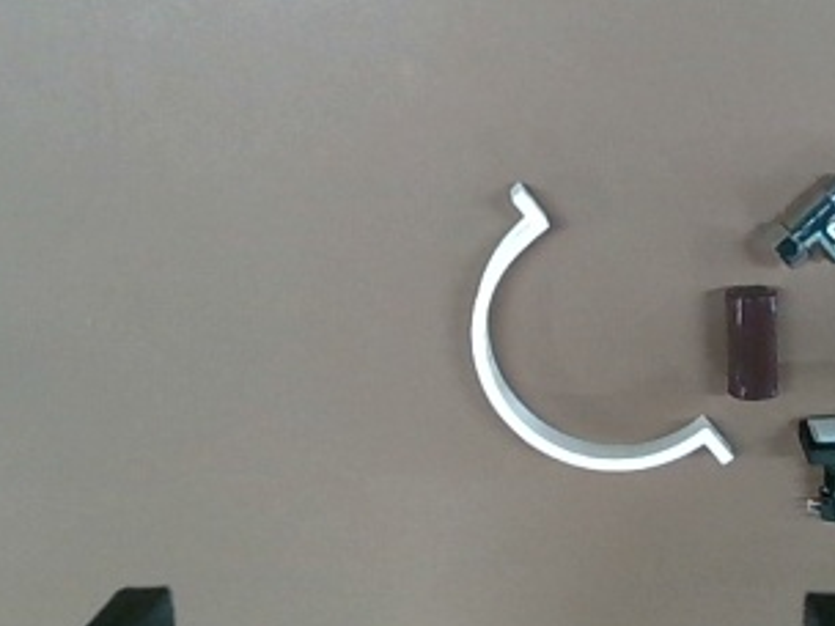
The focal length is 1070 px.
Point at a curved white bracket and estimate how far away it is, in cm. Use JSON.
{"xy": [591, 457], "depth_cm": 62.0}
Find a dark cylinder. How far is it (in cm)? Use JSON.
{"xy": [751, 306], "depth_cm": 59.3}
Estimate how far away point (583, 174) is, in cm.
60.7
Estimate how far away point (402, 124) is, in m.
0.603
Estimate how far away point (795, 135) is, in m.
0.600
